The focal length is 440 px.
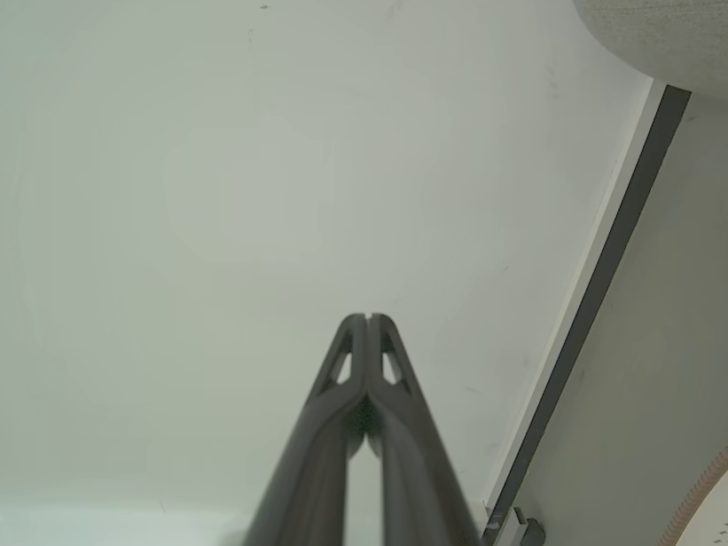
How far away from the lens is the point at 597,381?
0.778m

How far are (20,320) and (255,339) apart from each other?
1.297ft

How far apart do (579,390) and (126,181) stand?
34.26 inches

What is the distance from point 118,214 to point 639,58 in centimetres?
66.9

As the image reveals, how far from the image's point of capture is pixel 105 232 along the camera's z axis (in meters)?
0.671

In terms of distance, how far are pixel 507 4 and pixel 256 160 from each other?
1.272 ft

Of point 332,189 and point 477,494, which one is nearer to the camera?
point 332,189

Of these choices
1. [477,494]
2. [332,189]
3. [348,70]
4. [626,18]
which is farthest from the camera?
[477,494]

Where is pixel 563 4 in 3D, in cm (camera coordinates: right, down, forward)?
(25.4, -34.3, 55.8)

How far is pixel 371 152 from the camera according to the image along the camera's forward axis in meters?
0.637

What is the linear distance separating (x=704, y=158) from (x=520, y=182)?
246mm

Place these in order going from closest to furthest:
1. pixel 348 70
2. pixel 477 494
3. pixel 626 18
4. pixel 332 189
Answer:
1. pixel 626 18
2. pixel 348 70
3. pixel 332 189
4. pixel 477 494

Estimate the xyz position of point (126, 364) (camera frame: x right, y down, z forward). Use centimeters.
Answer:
(-43.8, 16.9, 79.2)

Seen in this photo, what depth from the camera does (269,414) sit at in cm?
87.2

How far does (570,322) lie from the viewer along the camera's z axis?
78.5 cm

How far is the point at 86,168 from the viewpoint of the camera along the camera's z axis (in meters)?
0.625

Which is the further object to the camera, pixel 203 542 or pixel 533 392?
pixel 203 542

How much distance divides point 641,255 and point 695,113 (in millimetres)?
219

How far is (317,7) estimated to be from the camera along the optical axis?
0.550 m

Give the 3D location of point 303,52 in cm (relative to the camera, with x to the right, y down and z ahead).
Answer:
(-7.8, -28.2, 57.2)

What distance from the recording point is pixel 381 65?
0.584 metres

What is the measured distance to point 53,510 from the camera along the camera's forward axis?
986mm

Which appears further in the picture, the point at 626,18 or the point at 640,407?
the point at 640,407
